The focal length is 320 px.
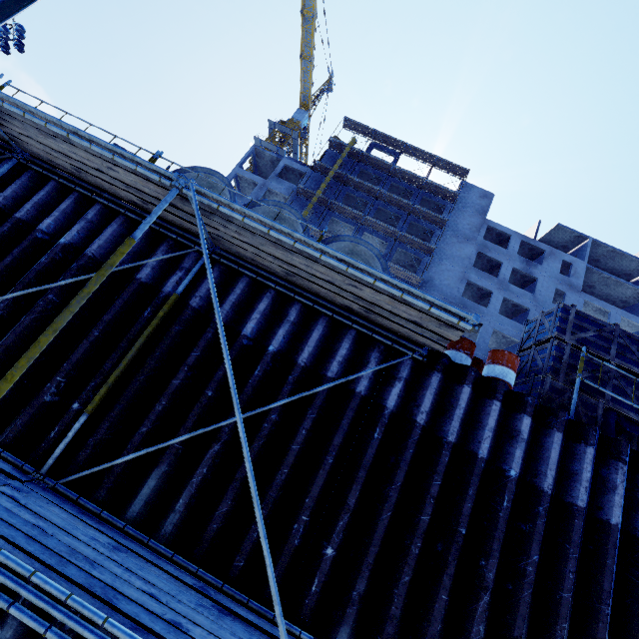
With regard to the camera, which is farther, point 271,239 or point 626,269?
point 626,269

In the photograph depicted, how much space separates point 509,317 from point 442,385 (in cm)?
3699

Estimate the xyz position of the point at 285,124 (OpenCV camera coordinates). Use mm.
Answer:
(-5879, -33315, 54531)

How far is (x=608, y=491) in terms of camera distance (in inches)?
185

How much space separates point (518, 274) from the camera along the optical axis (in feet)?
117

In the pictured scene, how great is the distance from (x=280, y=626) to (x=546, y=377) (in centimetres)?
591

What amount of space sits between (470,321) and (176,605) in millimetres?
4227

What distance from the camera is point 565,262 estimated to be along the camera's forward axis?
117 ft

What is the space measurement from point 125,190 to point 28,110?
1.39 m

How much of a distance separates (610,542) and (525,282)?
38018 mm

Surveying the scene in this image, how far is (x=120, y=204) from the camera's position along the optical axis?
5.60 meters

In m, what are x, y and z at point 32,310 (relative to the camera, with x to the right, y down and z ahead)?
(-4.43, -0.15, 4.93)

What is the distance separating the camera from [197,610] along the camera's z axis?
10.6 ft

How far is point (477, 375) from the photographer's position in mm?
5184

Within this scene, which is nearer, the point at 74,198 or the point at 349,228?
the point at 74,198

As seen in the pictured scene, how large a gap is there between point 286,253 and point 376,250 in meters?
2.58

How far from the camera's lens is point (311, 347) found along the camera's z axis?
16.6 ft

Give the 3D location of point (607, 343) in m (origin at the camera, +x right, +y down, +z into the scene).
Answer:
(5.87, 0.50, 6.51)

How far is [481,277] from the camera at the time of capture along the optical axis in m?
33.8

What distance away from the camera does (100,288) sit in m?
5.16

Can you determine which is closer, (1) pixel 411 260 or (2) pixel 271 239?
(2) pixel 271 239

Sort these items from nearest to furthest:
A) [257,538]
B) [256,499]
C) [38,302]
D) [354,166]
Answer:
[256,499], [257,538], [38,302], [354,166]

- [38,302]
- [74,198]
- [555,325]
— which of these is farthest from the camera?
[555,325]
